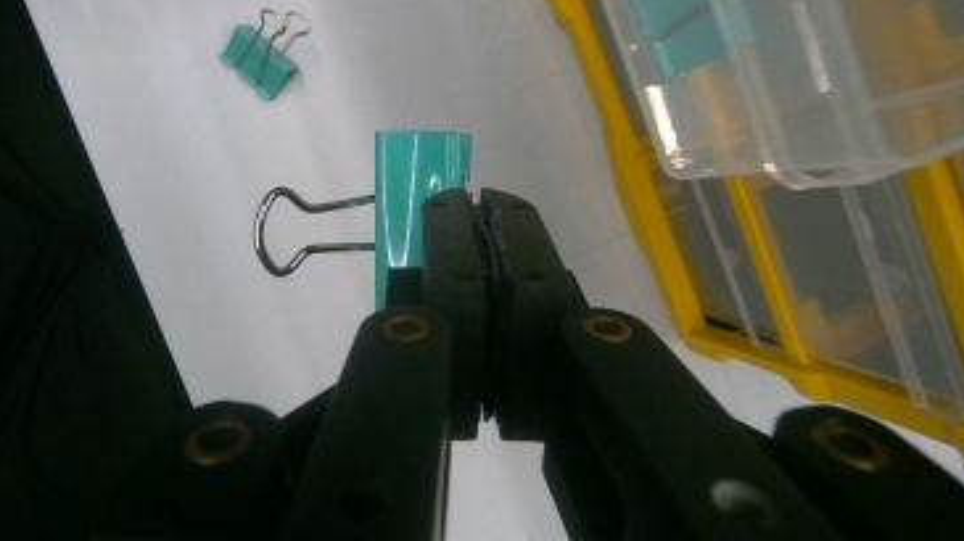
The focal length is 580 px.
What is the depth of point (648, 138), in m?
0.37
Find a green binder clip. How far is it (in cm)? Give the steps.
Pixel: (254, 59)
Edge pixels: (243, 75), (298, 14)
Size in pixels = sqrt((298 - 243)^2 + (75 - 14)^2) = 82 px
Physical size: about 5.4 cm
Depth = focal length * physical size / size in pixels = 580 * 5.4 / 82 = 38.2 cm
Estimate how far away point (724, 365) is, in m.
0.41
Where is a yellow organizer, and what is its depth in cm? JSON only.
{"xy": [822, 283], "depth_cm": 25.7}
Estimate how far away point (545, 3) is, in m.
0.39
